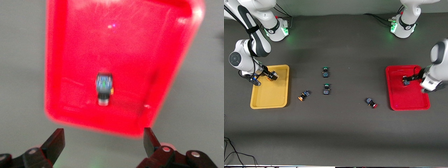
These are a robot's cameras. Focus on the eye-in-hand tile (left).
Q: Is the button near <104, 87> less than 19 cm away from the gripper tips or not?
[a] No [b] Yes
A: b
